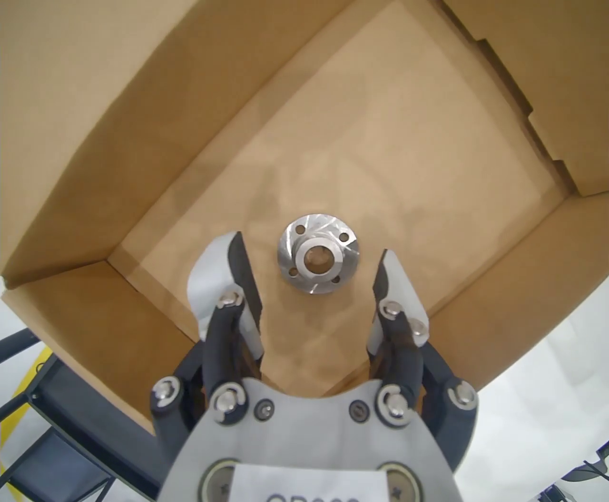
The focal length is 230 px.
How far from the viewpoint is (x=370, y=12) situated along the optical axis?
13.3cm

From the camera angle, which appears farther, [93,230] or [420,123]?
[420,123]

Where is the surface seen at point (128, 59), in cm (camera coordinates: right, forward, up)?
(-7.1, 8.4, 7.7)

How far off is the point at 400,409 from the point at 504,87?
0.682 ft

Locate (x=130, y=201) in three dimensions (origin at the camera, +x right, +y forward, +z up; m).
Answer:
(-0.102, 0.129, 0.029)

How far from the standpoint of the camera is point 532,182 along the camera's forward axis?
15.3cm

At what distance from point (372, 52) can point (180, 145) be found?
13.2cm

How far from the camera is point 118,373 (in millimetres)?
110

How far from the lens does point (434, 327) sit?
16.6 cm

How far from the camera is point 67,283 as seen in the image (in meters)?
0.121

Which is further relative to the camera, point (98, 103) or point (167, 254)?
point (167, 254)

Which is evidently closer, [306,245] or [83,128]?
[83,128]

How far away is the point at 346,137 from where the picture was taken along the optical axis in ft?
0.486

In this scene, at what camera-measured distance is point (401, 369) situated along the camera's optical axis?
0.227ft

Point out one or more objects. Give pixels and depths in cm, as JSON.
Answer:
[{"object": "flange", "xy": [317, 260], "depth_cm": 16.4}, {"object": "box", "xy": [427, 118], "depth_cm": 14.6}]

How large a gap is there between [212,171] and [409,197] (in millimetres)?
135

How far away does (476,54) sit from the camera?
0.138 metres

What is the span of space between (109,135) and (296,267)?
119 mm
